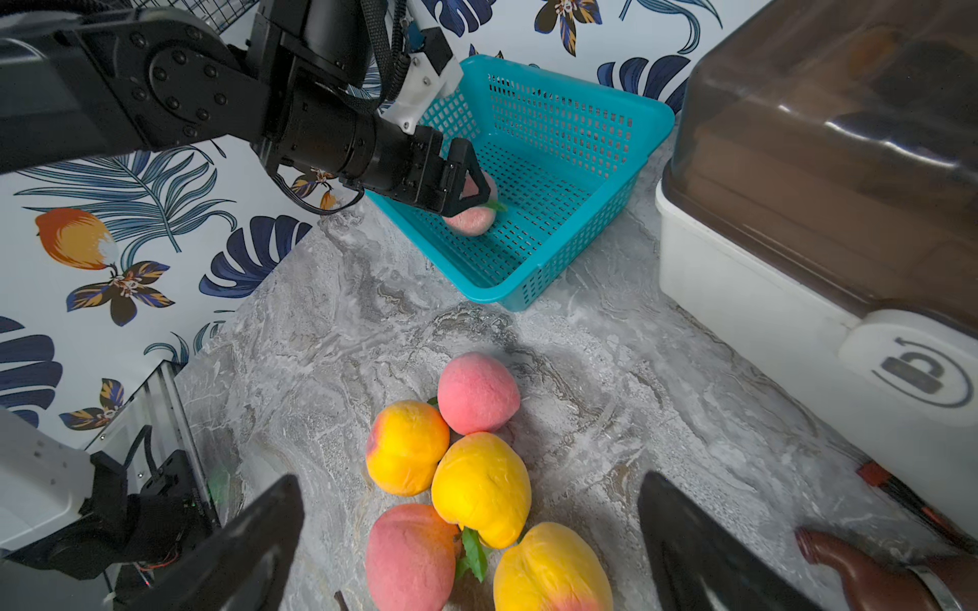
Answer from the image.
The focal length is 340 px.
Quick one: depth of the brown tap in centimeters? Leave out the unit.
20.3
Along the gripper's forward direction, how far do the fingertips have left to the green leaf at (470, 537) in centimeters? Leave out the unit.
9.6
Left/right offset of the green leaf at (470, 537) with respect to the end effector in centimeters?
0.4 to the left
